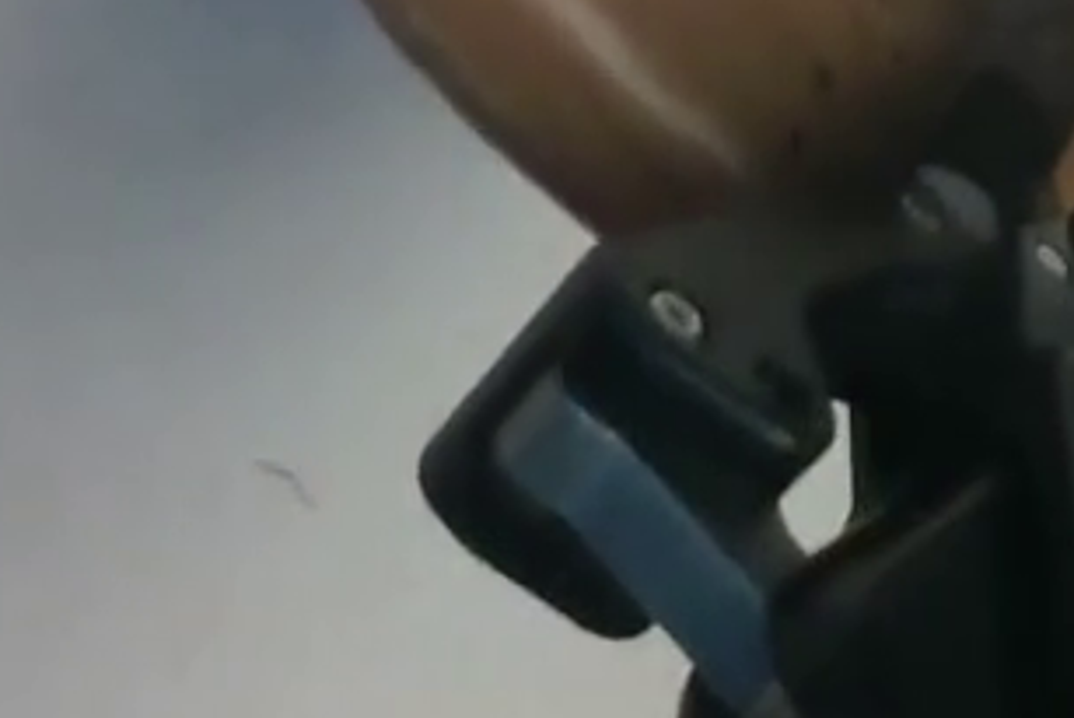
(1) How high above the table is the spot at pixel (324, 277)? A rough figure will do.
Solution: 0cm
